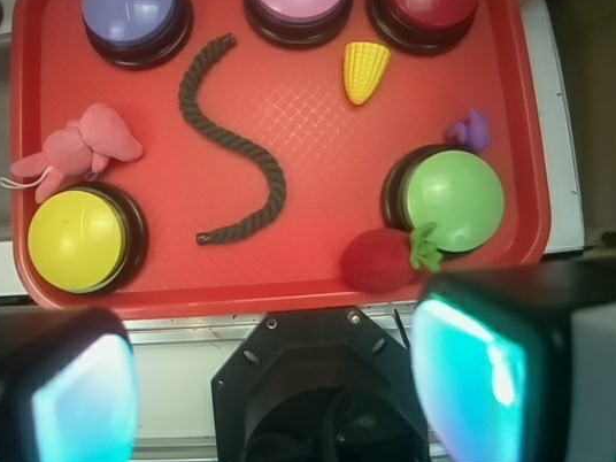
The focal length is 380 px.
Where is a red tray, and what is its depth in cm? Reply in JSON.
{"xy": [277, 95], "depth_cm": 29.7}
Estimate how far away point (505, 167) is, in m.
0.30
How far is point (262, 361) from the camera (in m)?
0.26
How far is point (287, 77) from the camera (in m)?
0.30
